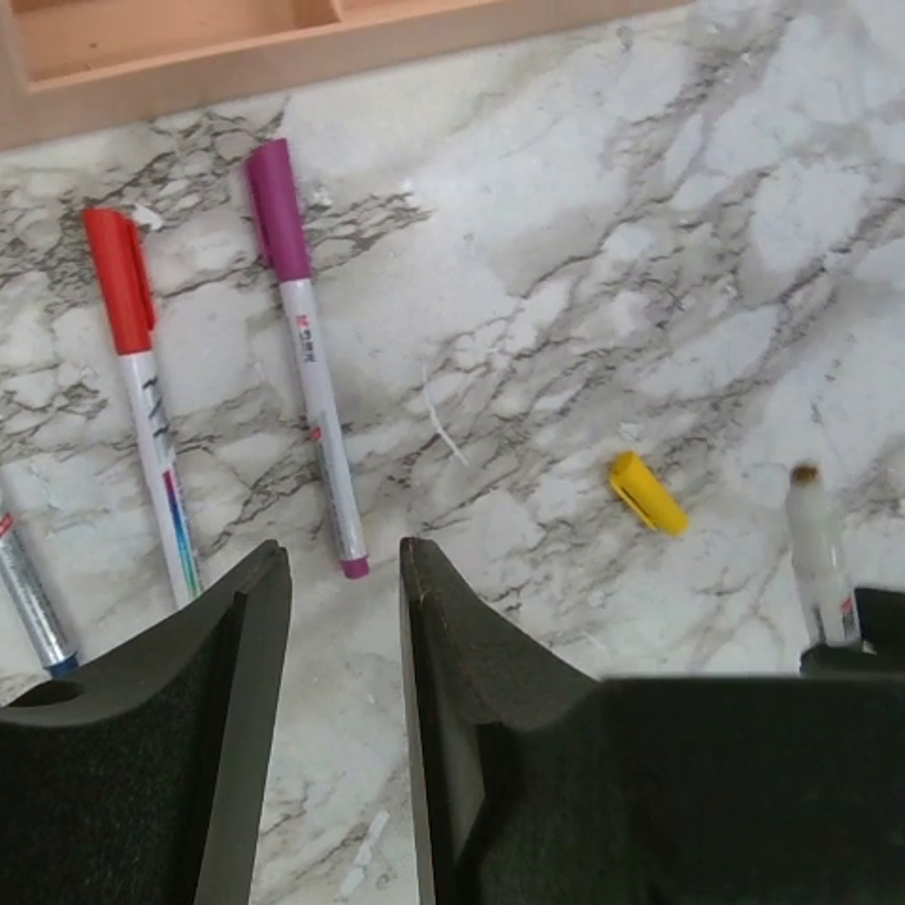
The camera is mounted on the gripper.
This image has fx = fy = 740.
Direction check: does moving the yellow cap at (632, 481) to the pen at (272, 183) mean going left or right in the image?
Left.
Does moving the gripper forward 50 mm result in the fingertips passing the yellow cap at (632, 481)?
No.
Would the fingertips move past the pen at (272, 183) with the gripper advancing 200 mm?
Yes.
